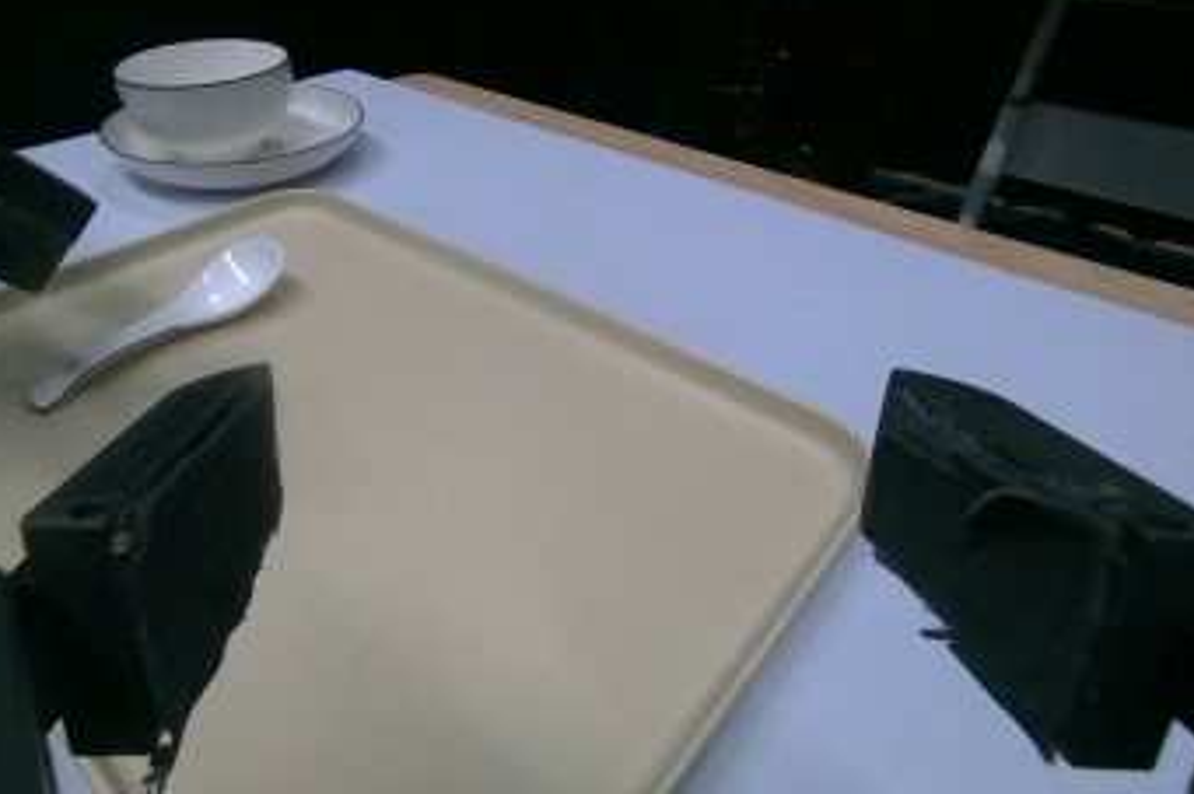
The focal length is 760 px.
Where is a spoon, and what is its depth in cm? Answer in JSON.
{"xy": [176, 313], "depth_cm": 36.6}
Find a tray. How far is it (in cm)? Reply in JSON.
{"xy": [509, 480], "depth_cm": 28.9}
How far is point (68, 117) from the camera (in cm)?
101.4
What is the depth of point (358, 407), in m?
0.32
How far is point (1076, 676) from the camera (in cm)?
6.4
